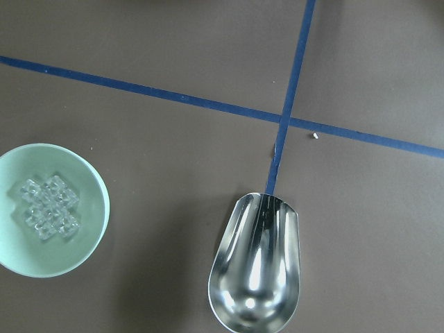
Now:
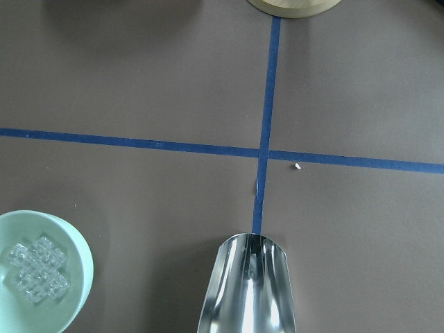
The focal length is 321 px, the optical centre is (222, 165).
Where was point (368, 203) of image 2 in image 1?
[373, 177]
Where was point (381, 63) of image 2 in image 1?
[404, 49]
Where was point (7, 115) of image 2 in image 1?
[26, 47]
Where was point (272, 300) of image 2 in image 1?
[280, 257]
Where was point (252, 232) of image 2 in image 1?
[266, 192]
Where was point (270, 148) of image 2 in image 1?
[291, 116]
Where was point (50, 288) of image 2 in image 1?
[61, 226]
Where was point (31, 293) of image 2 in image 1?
[40, 229]
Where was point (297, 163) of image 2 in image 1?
[315, 133]
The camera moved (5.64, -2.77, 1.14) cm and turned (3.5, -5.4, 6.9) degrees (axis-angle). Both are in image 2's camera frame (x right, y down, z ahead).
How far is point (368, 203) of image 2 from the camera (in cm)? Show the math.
In image 1: (373, 177)
Lens distortion: small
Corrected for the turn = (373, 177) rotated by (-3.5, 5.4, -6.9) degrees = (414, 177)
Parallax in x = 414 - 368 = 46 px
Pixels from centre = 414 - 222 = 192 px
Depth = (focal length × move right - pixels from centre × move ahead) / parallax = (321 × 5.64 - 192 × 1.14) / 46 = (1810.44 - 218.88) / 46 = 1591.56 / 46 = 34.6 cm
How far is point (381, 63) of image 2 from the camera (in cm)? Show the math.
In image 1: (404, 49)
Lens distortion: small
Corrected for the turn = (404, 49) rotated by (-3.5, 5.4, -6.9) degrees = (426, 41)
Parallax in x = 426 - 381 = 45 px
Pixels from centre = 426 - 222 = 204 px
Depth = (focal length × move right - pixels from centre × move ahead) / parallax = (321 × 5.64 - 204 × 1.14) / 45 = (1810.44 - 232.56) / 45 = 1577.88 / 45 = 35.1 cm
